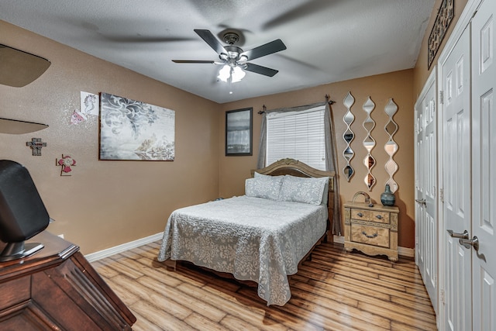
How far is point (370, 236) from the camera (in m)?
3.122
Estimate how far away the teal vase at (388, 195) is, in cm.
320.3
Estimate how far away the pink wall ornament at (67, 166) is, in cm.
270.1
